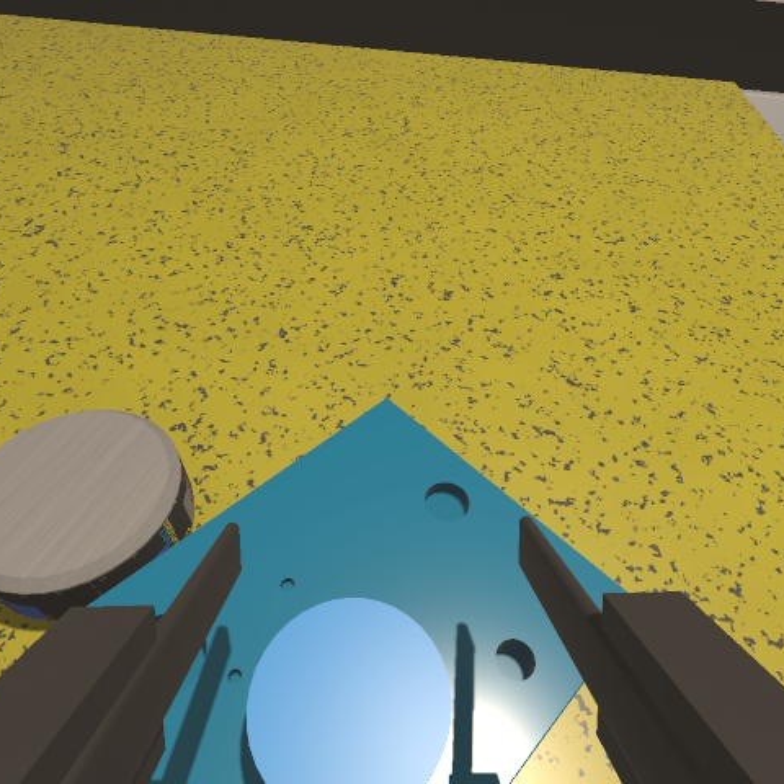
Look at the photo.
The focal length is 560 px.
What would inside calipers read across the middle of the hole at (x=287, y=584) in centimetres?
0.5 centimeters.
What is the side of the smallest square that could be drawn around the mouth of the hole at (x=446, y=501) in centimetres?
1.8 centimeters.
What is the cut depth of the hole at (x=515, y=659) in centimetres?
1.3 centimeters.
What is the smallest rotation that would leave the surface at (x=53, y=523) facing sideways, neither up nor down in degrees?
90 degrees.
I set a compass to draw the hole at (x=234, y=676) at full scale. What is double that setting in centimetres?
0.4 centimeters.
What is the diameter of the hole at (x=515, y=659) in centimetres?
1.3 centimeters.
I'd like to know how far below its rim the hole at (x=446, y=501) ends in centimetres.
0.8 centimeters.
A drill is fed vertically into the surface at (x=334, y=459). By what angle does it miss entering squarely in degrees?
0 degrees.
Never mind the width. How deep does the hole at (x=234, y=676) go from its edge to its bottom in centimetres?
0.4 centimeters.
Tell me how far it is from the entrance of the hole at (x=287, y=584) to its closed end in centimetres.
0.3 centimeters.
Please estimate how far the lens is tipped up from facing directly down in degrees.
42 degrees.
